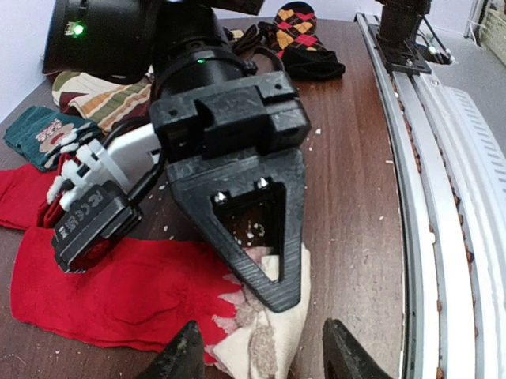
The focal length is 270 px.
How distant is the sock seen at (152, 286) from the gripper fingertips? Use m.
~0.083 metres
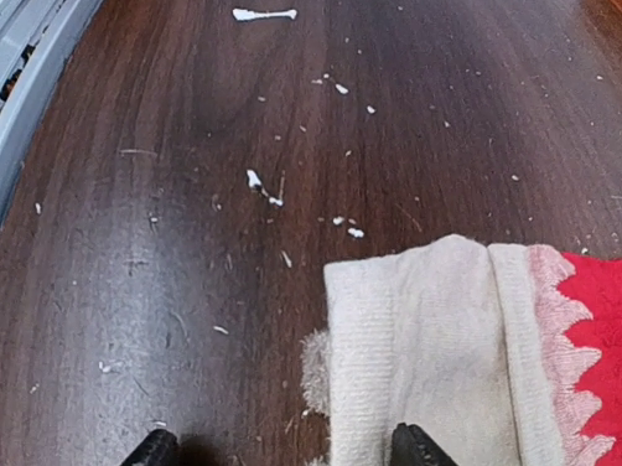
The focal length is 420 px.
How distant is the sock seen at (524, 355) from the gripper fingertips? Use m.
~0.067 metres
